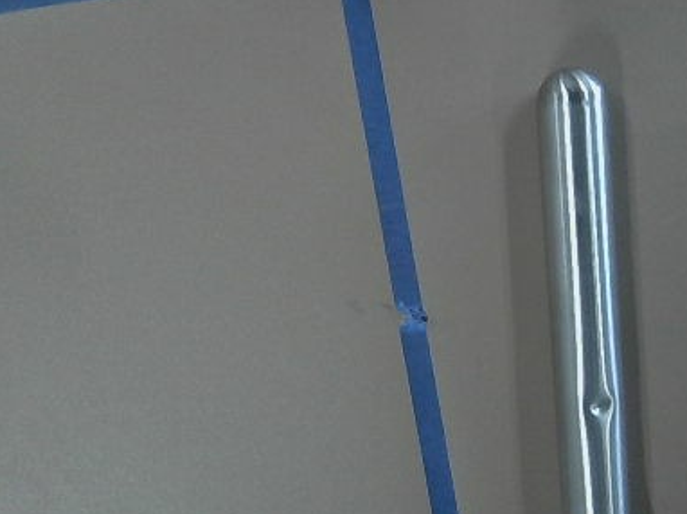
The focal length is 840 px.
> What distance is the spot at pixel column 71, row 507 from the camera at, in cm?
33 cm
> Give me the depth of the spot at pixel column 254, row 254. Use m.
0.31 m
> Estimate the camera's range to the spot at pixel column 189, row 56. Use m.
0.30 m
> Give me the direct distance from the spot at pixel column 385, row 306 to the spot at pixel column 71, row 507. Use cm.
14 cm
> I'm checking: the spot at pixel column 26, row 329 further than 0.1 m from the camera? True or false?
true
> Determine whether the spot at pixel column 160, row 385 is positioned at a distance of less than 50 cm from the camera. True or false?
true
